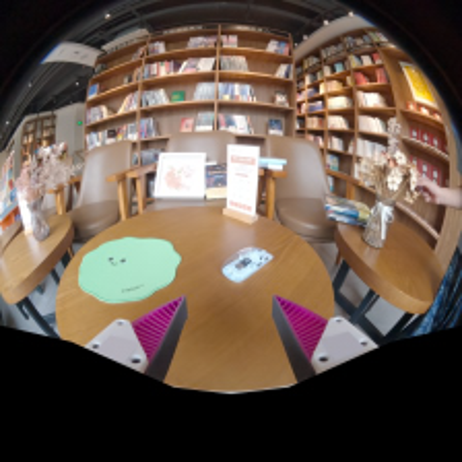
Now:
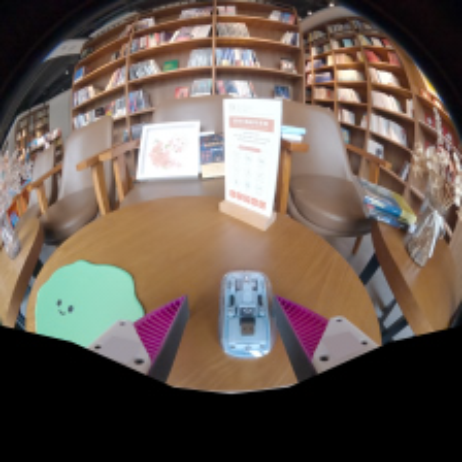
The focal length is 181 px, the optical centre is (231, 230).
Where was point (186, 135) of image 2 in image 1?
[194, 163]
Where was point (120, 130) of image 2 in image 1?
[133, 154]
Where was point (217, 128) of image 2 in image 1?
[219, 160]
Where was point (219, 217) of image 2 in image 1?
[222, 218]
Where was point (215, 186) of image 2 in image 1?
[217, 205]
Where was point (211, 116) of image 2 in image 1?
[214, 149]
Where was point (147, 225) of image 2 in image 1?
[176, 220]
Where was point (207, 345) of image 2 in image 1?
[218, 268]
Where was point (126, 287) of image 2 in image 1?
[167, 247]
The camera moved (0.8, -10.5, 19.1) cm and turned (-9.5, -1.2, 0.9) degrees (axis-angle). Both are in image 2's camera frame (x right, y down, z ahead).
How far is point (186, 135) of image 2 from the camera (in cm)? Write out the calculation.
Match in image 1: (194, 163)
Lens distortion: too large to triangulate
Depth ≈ 74.8 cm
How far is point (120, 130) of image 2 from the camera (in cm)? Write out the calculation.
Match in image 1: (133, 154)
Lens distortion: too large to triangulate
Depth ≈ 157.4 cm
